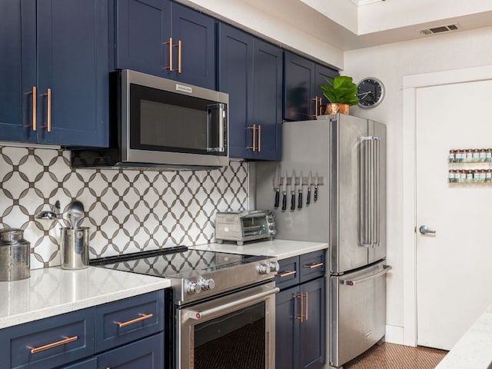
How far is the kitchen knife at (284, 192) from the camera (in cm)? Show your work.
Edges: (286, 173), (283, 210)
Real size parallel to the image plane ≈ 27.5 cm
Size in the image = √((286 - 283)² + (210 - 173)²) = 37 px
Focal length ≈ 490 px
Depth = focal length × real size / size in the image = 490 × 27.5 / 37 = 364.2 cm
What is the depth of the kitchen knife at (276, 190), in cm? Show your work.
Edges: (277, 166), (277, 208)
Real size parallel to the image plane ≈ 32.0 cm
Size in the image = 208 - 166 = 42 px
Depth = focal length × real size / size in the image = 490 × 32.0 / 42 = 373.3 cm
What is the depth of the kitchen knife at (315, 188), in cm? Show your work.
Edges: (316, 173), (315, 202)
Real size parallel to the image plane ≈ 20.5 cm
Size in the image = √((316 - 315)² + (202 - 173)²) = 29 px
Depth = focal length × real size / size in the image = 490 × 20.5 / 29 = 346.4 cm
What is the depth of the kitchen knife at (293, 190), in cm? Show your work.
Edges: (294, 170), (292, 210)
Real size parallel to the image plane ≈ 29.7 cm
Size in the image = √((294 - 292)² + (210 - 170)²) = 40 px
Depth = focal length × real size / size in the image = 490 × 29.7 / 40 = 363.8 cm
